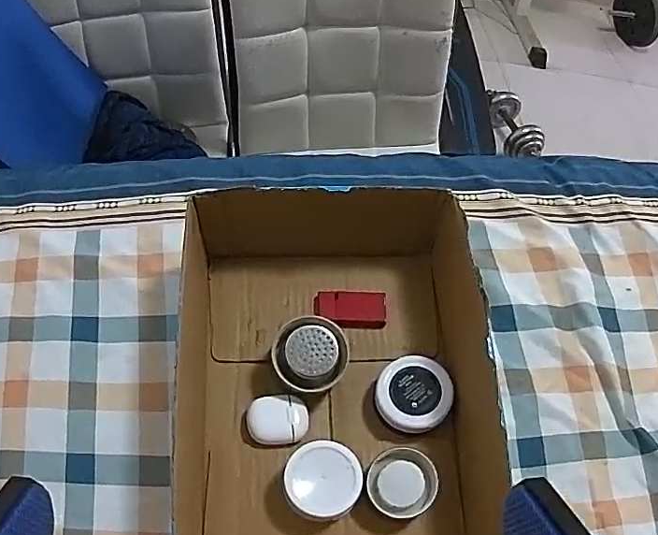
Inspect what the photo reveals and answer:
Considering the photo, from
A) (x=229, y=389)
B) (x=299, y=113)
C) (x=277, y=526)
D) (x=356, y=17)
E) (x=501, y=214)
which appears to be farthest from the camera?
(x=299, y=113)

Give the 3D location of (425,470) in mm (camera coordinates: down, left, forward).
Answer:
(182, -90, 492)

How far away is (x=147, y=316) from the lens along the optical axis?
58.5 centimetres

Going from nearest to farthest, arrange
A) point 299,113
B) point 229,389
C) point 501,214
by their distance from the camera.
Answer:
point 229,389, point 501,214, point 299,113

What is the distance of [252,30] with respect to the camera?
35.87 inches

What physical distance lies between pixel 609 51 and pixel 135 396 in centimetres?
243.7

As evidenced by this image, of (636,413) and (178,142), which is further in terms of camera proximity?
(178,142)

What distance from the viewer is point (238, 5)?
86.9 centimetres

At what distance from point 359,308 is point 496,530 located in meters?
0.266

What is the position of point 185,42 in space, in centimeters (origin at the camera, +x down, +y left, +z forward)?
(-43.3, 26.4, 101.3)

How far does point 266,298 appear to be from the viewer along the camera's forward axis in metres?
0.598

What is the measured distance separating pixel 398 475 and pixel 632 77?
2.277m

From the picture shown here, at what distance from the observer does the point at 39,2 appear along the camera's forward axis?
908 millimetres

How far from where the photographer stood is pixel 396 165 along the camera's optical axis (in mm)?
709

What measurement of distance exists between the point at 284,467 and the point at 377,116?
77.5cm

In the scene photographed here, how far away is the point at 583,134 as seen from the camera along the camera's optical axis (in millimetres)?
1876

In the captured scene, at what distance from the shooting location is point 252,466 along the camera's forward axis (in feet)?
1.667

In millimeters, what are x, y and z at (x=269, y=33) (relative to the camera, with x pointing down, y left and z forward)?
(-403, 94, 925)

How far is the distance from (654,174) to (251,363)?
61.4 cm

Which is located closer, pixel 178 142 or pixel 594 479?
pixel 594 479

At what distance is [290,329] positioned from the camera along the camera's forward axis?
1.740 ft

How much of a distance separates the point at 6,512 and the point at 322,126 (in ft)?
3.517

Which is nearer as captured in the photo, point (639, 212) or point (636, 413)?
point (636, 413)
